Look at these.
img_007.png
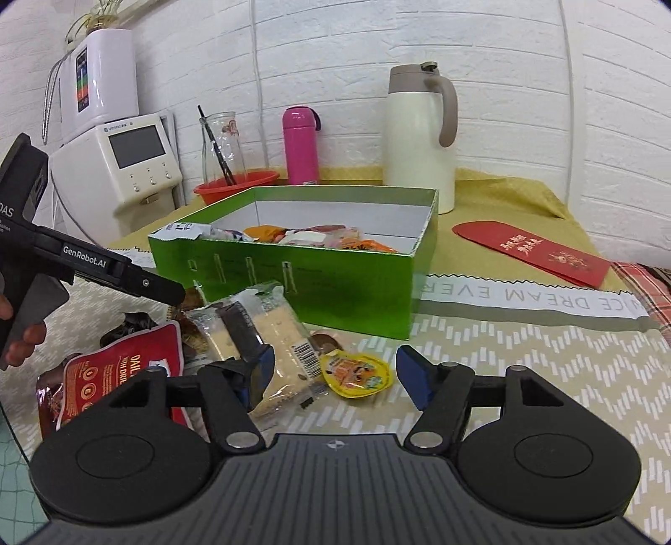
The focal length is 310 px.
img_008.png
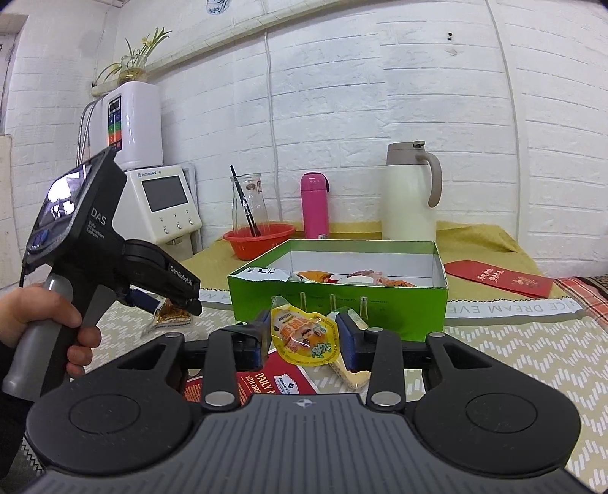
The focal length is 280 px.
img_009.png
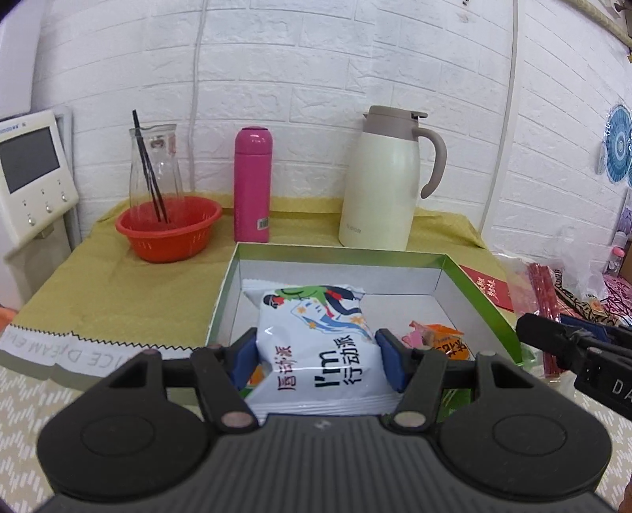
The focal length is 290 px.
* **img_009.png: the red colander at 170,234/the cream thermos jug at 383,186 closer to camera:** the red colander
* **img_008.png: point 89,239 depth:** 14.2 centimeters
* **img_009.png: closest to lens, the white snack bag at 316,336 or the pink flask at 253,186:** the white snack bag
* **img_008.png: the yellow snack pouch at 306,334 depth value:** 12.7 centimeters
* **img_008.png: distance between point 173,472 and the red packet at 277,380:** 21.9 centimeters
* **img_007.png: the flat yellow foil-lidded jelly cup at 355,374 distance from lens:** 18.2 centimeters
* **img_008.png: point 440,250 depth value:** 63.7 centimeters
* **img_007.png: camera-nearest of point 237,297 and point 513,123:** point 237,297
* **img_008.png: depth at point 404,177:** 57.7 centimeters
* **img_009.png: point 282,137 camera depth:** 51.3 centimeters
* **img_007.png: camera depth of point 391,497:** 4.1 centimeters
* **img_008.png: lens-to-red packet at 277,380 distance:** 23.5 centimeters
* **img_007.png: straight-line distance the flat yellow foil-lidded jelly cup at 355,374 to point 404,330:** 6.0 centimeters
